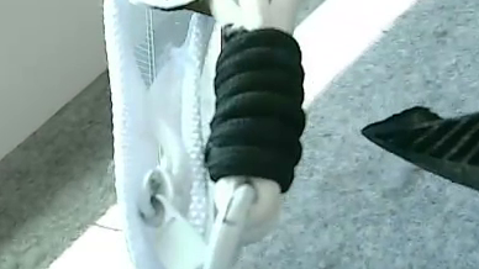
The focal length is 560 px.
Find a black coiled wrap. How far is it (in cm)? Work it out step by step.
Position in the image: (258, 121)
Edges: (217, 102), (303, 113)
Apparent size = √((303 − 217)² + (113 − 102)²) = 87 px
Real size ≈ 1.6 cm
Depth = focal length × real size ÷ apparent size = 560 × 1.6 ÷ 87 = 10.3 cm
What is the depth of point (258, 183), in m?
0.097
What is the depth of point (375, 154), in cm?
33.7
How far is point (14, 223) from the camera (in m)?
0.431
